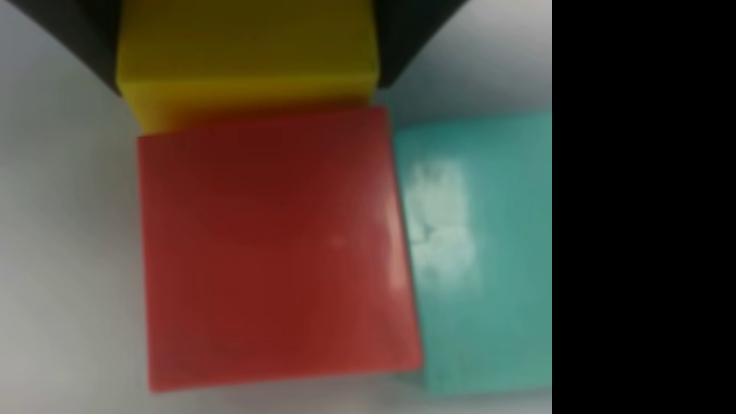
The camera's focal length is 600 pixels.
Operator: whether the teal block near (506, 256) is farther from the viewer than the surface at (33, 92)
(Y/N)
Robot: N
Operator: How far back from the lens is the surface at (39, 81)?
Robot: About 0.139 meters
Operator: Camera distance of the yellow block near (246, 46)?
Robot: About 0.096 meters
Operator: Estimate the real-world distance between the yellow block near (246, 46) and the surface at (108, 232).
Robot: About 0.057 meters
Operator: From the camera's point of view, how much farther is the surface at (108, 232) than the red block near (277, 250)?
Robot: About 0.040 meters
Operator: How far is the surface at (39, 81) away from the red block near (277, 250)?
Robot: About 0.079 meters
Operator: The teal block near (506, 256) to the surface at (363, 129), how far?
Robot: About 0.031 meters
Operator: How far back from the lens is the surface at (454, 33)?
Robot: About 0.137 meters
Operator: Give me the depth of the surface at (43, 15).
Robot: About 0.087 meters
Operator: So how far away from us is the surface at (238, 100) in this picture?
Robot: About 0.100 meters
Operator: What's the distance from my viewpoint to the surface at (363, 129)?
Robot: About 0.097 meters
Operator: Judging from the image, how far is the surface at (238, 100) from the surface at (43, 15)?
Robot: About 0.031 meters
